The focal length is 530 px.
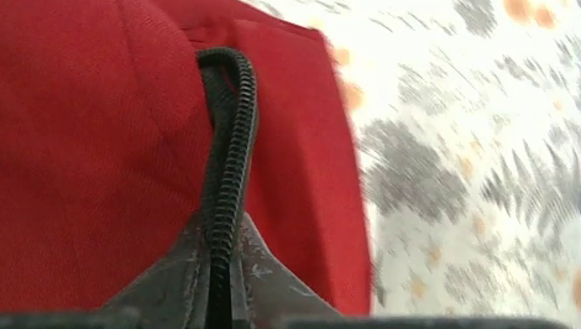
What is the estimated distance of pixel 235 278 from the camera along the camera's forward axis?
0.095 meters

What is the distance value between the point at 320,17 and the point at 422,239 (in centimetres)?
22.5

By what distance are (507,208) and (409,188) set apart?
118mm

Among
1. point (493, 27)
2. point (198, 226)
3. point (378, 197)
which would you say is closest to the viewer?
point (198, 226)

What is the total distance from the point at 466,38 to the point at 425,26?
0.166 feet

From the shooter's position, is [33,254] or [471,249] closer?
[33,254]

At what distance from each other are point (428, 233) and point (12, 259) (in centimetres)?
40.8

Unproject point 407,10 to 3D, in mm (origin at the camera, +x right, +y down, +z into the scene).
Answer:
(115, -153, 539)

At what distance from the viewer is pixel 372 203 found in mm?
491

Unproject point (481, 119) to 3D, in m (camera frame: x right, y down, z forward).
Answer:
(0.191, -0.046, 0.560)

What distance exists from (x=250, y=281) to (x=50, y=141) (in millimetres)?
110

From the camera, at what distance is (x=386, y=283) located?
1.595 ft

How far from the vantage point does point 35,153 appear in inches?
6.69

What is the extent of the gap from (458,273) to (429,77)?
0.191 m

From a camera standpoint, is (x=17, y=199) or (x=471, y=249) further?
(x=471, y=249)

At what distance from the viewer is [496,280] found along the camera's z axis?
53.9 cm

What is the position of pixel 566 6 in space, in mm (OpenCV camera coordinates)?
(314, -181, 638)

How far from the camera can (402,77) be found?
20.68 inches

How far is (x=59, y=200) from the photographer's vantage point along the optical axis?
17.2cm

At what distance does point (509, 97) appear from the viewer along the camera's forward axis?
0.580 metres

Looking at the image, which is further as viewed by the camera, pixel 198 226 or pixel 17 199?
pixel 17 199

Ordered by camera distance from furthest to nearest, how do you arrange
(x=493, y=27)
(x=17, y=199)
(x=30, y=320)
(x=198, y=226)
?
(x=493, y=27)
(x=17, y=199)
(x=198, y=226)
(x=30, y=320)

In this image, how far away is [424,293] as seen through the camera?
1.648 ft
